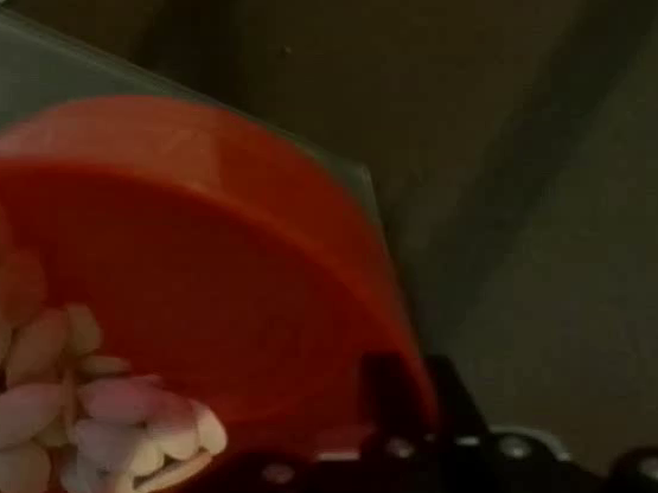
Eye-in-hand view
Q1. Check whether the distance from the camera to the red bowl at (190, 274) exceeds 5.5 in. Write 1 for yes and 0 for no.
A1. 1

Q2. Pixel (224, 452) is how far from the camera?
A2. Approximately 20.6 cm.

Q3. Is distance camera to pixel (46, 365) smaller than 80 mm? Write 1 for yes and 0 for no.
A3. 0

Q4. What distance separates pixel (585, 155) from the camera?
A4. Approximately 52.4 cm.

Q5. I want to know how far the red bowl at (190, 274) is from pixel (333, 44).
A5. Approximately 47.9 cm.

